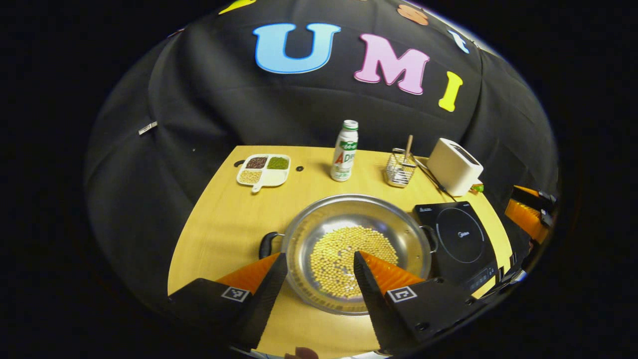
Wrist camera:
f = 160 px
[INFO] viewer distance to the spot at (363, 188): 47.2 cm.
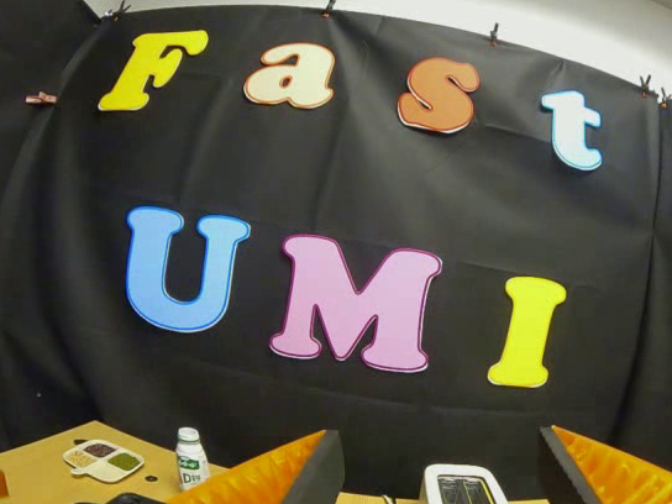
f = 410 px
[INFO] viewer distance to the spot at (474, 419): 87.5 cm.
